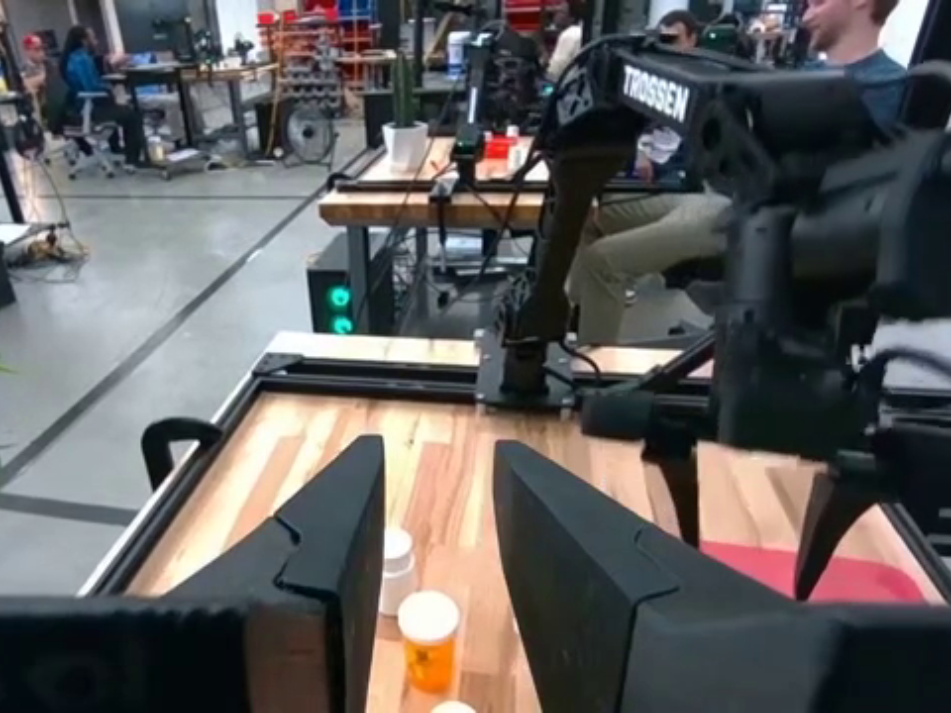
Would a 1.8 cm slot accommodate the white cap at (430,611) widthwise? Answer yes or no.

No.

